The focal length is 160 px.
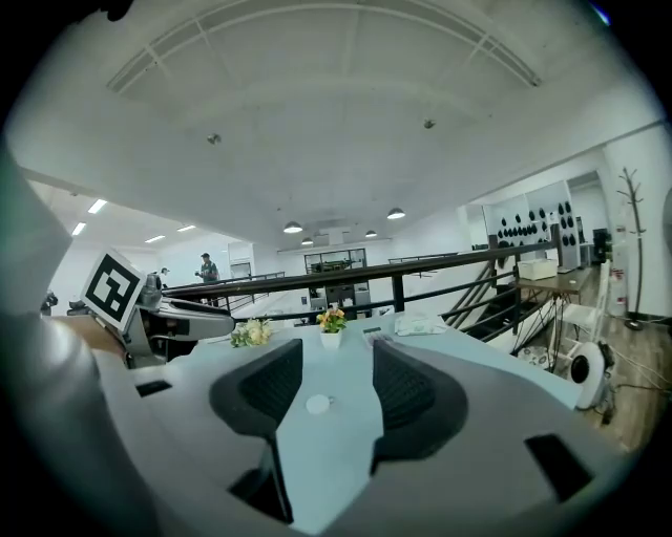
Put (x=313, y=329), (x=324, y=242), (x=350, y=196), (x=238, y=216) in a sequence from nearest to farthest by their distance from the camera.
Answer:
(x=313, y=329), (x=238, y=216), (x=350, y=196), (x=324, y=242)

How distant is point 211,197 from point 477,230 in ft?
21.838

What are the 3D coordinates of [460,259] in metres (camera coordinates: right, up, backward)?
(0.855, 0.039, -0.939)

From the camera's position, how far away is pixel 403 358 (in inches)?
2.71

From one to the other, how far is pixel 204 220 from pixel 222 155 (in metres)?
1.614

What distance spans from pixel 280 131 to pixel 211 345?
125.26 inches

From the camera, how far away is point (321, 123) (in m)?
2.188

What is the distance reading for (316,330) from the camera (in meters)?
0.709

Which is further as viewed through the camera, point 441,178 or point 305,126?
point 441,178

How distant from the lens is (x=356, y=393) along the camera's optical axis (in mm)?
310

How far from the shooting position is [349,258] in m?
7.190

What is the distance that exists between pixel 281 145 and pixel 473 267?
4340 millimetres

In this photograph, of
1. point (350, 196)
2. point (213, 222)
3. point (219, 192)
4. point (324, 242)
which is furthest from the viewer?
point (324, 242)

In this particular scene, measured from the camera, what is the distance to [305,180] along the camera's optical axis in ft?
12.351

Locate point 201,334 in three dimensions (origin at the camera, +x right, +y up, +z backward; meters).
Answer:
(-0.161, -0.082, -0.145)

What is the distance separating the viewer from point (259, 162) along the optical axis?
276.0 centimetres

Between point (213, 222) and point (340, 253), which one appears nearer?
point (213, 222)

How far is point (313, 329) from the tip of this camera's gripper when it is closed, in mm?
681

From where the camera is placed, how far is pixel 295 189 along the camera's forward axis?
4012 mm

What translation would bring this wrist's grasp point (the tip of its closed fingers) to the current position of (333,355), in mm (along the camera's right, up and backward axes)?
(-5, -251, -387)

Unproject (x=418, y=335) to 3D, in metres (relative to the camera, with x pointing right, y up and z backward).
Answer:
(0.308, -0.265, -0.535)

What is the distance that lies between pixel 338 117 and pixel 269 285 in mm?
2934

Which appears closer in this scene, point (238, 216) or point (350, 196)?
point (238, 216)

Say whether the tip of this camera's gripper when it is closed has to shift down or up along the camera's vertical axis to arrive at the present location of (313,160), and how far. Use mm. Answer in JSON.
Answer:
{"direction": "up", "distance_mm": 2370}

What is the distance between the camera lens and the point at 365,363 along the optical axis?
0.428 metres

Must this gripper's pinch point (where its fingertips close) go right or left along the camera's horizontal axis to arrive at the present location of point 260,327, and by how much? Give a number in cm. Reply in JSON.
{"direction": "left", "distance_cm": 33.4}

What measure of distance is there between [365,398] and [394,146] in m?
4.003
